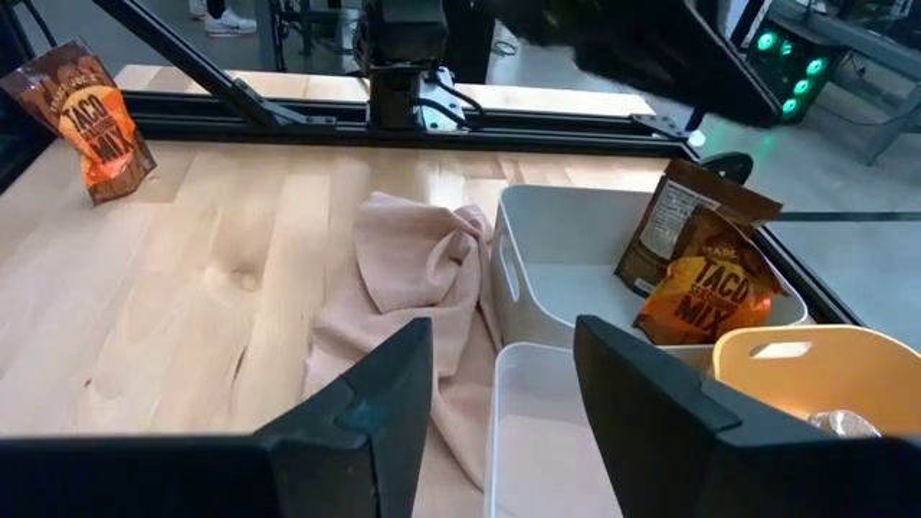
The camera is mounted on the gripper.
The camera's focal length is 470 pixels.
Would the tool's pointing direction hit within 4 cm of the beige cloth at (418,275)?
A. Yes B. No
B
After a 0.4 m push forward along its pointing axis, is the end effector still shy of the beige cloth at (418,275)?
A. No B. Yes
A
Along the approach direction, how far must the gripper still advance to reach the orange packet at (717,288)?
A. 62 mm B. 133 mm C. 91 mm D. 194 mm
D
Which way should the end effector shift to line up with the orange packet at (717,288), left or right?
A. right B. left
A
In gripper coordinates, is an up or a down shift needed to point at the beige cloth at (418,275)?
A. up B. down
B
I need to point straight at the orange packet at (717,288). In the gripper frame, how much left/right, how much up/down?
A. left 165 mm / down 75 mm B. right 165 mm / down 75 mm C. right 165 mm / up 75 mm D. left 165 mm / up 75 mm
B
